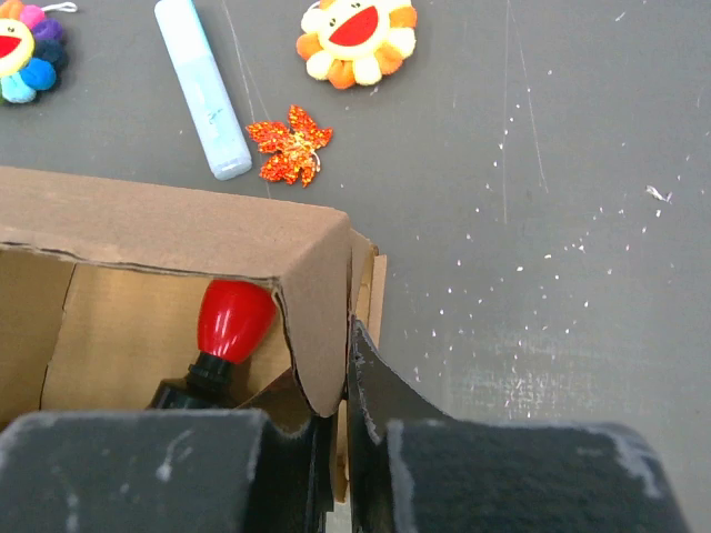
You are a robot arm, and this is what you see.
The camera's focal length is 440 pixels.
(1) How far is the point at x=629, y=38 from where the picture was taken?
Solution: About 24.1cm
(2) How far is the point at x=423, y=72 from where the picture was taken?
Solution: About 24.9cm
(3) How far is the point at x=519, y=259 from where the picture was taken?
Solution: About 22.4cm
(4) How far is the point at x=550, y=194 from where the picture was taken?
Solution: About 22.9cm
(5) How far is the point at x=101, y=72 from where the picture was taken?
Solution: About 27.2cm
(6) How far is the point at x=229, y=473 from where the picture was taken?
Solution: About 3.1cm
